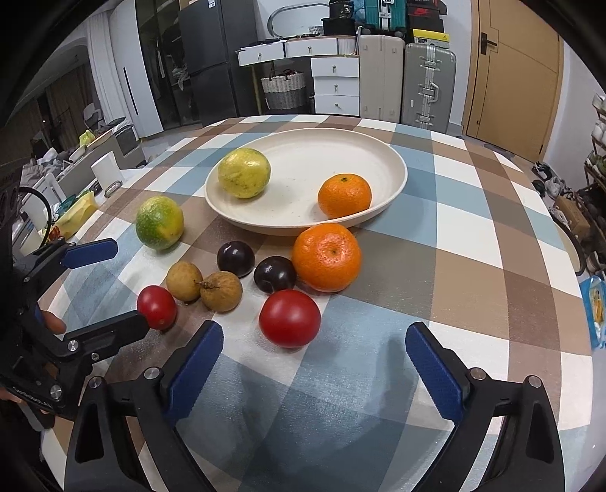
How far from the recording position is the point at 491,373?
10.1 centimetres

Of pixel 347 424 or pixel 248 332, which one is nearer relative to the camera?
pixel 347 424

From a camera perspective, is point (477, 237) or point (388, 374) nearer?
point (388, 374)

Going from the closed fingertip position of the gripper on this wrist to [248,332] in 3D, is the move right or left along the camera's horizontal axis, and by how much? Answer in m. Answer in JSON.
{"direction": "left", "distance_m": 0.042}

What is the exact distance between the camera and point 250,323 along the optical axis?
5.49 inches

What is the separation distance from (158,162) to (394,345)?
481mm

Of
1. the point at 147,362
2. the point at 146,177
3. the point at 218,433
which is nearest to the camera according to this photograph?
the point at 218,433

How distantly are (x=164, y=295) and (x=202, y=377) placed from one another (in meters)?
0.08

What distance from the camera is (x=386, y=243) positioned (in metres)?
0.17

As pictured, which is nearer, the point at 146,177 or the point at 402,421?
the point at 402,421

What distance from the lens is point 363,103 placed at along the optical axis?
144.1cm

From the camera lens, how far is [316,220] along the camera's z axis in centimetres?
19.2

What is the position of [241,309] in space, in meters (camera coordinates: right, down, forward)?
(-0.048, 0.032, 0.146)

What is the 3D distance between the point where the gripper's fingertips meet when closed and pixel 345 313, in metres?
0.02

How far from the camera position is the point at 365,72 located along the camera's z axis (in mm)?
1229

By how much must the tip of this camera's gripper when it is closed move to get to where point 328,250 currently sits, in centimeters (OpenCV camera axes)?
(0.7, -4.3, 0.2)

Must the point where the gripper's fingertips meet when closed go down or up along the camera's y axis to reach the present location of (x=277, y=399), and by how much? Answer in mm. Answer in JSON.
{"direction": "down", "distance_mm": 38}

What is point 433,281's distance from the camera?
14.9 centimetres

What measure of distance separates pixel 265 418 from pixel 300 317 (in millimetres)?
60

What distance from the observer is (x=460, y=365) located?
0.07 m

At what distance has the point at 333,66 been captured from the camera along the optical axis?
1271 mm

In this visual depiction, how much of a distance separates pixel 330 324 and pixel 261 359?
0.05 m

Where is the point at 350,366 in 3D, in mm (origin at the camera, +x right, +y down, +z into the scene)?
(20, 58, 118)

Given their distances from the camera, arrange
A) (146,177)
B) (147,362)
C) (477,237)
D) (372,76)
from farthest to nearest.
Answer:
1. (372,76)
2. (146,177)
3. (477,237)
4. (147,362)

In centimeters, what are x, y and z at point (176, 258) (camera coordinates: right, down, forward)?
(-12.3, -0.3, 18.1)

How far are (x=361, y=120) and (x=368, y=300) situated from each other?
14.74 inches

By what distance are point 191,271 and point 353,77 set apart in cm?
183.2
